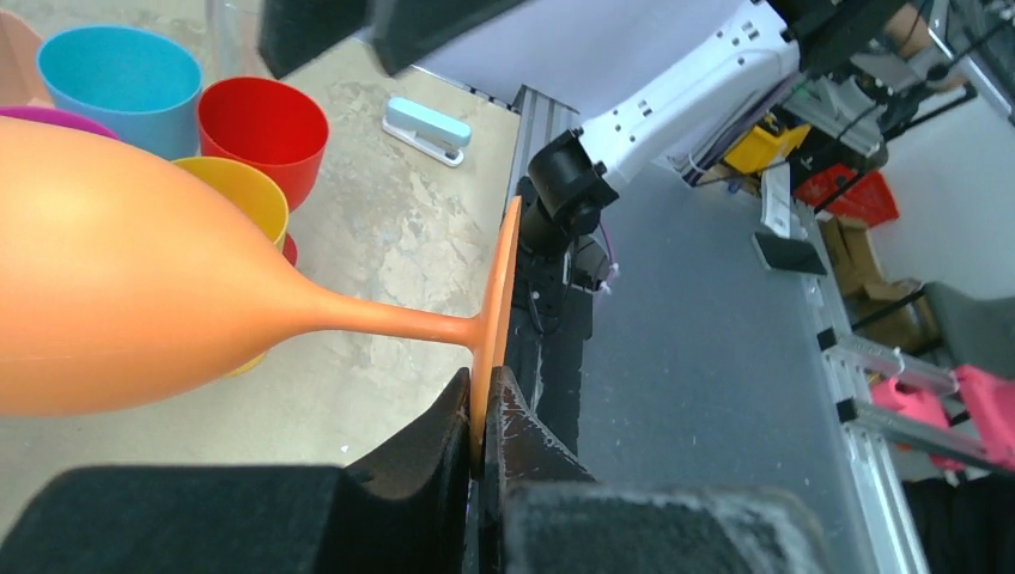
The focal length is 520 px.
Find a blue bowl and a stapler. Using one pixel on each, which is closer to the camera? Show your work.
Blue bowl: at (121, 77), depth ≈ 35.7 cm
Stapler: at (417, 124), depth ≈ 60.8 cm
Compare the depths: 35.7 < 60.8
Closer to the camera: blue bowl
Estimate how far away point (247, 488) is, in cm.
3.2
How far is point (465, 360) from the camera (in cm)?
51.1
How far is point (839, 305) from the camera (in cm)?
84.0
